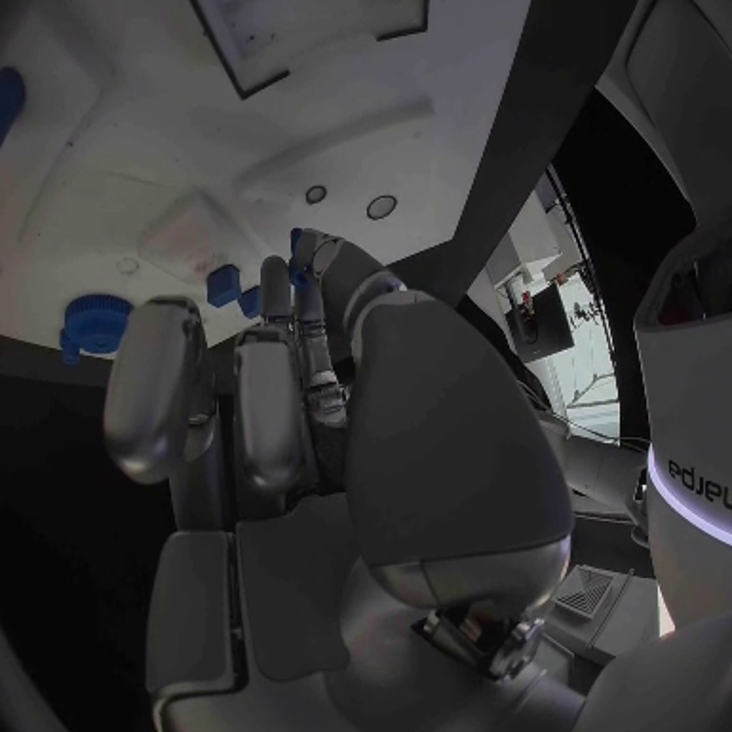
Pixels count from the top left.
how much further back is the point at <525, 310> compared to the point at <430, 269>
49.2 inches
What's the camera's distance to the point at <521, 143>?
5.8 inches
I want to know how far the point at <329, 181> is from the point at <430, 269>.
8.8 inches
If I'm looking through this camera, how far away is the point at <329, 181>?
5.0 inches
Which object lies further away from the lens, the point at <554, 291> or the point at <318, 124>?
The point at <554, 291>
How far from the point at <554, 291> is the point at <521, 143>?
66.1 inches
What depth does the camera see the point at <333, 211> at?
6.0 inches
